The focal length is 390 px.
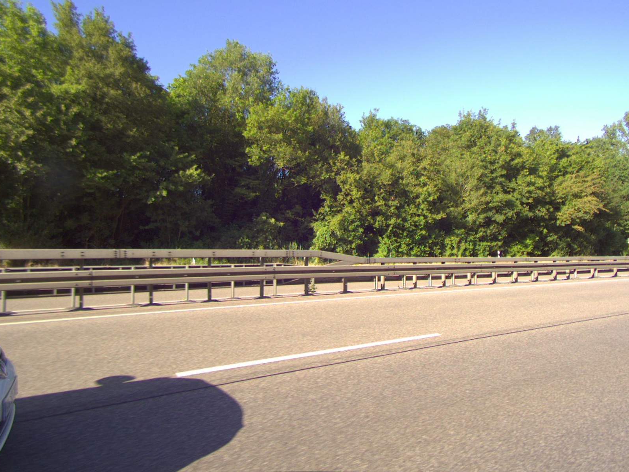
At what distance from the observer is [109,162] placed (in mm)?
23262

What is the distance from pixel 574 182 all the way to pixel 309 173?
3022 centimetres

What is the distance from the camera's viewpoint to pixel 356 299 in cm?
916

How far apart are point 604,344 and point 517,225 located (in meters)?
41.1

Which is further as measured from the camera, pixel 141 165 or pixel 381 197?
pixel 381 197

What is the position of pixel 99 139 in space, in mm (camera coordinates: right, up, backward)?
(-14052, 6042, -25201)

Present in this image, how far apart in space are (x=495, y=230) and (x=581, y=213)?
8778 mm

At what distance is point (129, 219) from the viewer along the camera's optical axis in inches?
1141

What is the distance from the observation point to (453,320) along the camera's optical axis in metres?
7.15

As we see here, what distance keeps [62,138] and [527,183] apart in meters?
39.5

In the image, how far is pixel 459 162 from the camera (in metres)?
39.8

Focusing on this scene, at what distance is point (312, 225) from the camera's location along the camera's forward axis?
31.4 metres

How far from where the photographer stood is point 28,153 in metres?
19.0

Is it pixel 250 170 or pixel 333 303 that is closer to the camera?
pixel 333 303

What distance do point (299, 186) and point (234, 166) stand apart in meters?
6.06

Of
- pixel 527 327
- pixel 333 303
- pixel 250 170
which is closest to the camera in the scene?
pixel 527 327

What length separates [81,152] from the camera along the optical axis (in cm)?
2055

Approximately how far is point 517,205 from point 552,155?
12.3 m

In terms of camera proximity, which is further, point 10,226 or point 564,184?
point 564,184

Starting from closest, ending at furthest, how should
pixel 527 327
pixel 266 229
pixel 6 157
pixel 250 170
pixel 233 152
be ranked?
pixel 527 327
pixel 6 157
pixel 266 229
pixel 250 170
pixel 233 152

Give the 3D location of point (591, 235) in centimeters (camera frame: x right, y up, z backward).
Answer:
(3215, 3, -4515)

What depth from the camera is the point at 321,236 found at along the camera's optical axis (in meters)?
30.3

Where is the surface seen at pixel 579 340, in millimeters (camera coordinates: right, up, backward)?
(4061, -1544, -5956)
